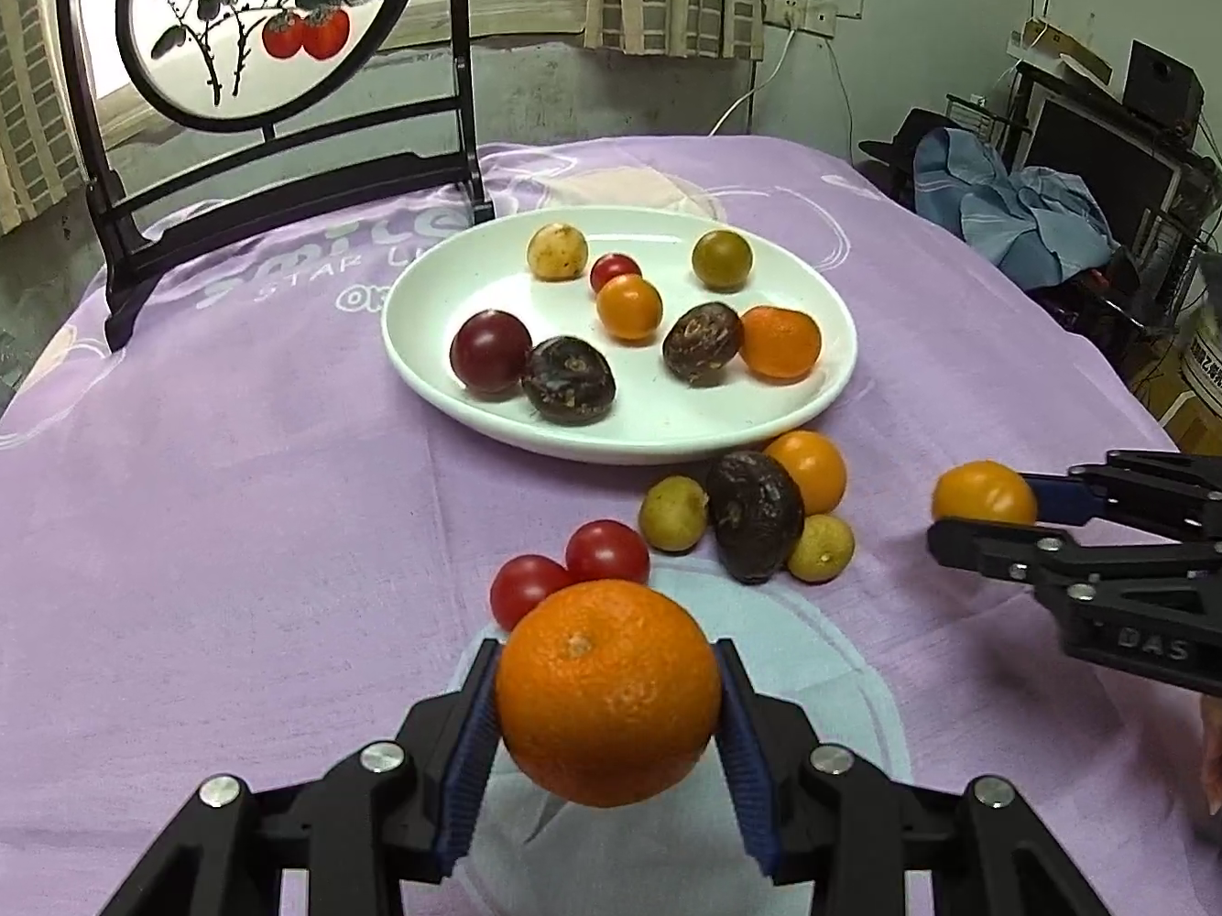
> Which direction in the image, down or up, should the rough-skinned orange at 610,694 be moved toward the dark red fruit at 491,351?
Up
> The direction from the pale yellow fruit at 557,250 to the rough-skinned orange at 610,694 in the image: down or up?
Down
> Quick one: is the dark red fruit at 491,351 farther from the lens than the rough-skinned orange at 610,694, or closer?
Farther
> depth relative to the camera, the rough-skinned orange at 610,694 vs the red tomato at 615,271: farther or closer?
Closer
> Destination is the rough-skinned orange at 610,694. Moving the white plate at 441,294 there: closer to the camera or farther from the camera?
Closer
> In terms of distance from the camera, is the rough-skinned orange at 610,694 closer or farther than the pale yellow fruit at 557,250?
Closer
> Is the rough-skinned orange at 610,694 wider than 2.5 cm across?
Yes
